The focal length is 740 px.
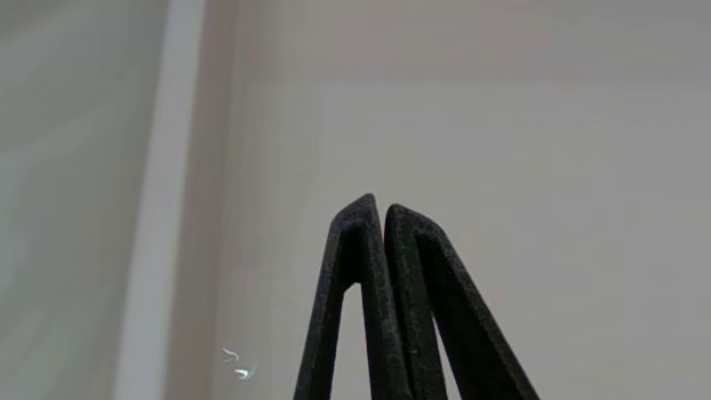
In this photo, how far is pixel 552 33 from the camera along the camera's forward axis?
14.82 inches

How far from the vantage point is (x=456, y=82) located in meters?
0.357

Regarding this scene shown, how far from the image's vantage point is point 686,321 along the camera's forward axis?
289 mm

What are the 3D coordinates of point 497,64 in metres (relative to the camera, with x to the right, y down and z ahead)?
(0.068, -0.065, 0.364)

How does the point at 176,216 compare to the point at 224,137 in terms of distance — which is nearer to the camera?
the point at 176,216

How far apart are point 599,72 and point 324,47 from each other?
13.4cm

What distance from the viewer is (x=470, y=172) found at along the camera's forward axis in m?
0.328

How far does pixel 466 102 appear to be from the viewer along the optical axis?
1.150 ft

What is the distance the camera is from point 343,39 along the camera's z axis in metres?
0.372

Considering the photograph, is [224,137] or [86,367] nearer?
[86,367]

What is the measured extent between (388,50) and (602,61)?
105mm

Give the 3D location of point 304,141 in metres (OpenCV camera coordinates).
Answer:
(-0.023, -0.026, 0.336)

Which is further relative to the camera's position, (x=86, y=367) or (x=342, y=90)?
(x=342, y=90)

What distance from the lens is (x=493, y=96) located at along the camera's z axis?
1.157 ft

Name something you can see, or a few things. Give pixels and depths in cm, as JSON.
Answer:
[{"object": "off-white counter", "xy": [628, 130], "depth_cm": 34.3}]

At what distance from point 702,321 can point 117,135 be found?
26.4 cm

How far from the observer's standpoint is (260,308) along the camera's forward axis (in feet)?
0.947

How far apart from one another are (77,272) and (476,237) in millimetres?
173
